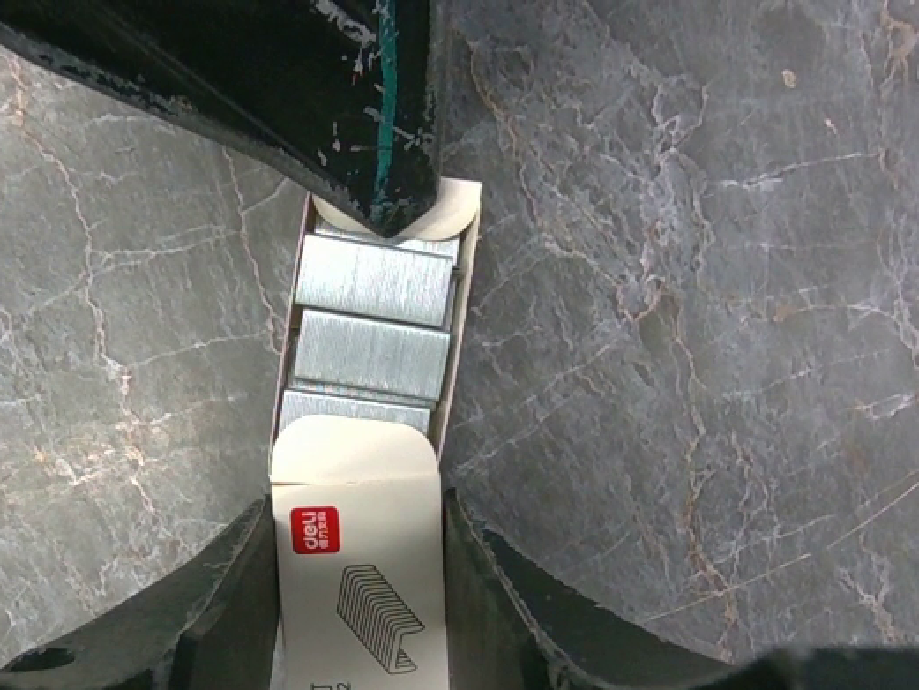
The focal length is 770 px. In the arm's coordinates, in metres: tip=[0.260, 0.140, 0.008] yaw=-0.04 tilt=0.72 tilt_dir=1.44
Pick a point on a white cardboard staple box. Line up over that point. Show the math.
White cardboard staple box: at (353, 472)
Where the gripper would land: (360, 511)
Error right in the image ≈ -0.002 m
Error up in the image ≈ 0.011 m
Image right, in the arm's axes = (cos(yaw), sin(yaw)) = (cos(-0.04), sin(-0.04)) = (0.999, -0.040)
Image up, in the arm's axes = (-sin(yaw), cos(yaw)) = (0.040, 0.999)
Move = error right · image right + error up · image up = -0.002 · (0.999, -0.040) + 0.011 · (0.040, 0.999) = (-0.002, 0.011) m
New position = tip + move = (0.260, 0.140) + (-0.002, 0.011) = (0.258, 0.151) m
Length of the move = √((-0.002)² + 0.011²) = 0.011 m
Lined up before moving (within 0.02 m)? 0.011 < 0.02, so yes
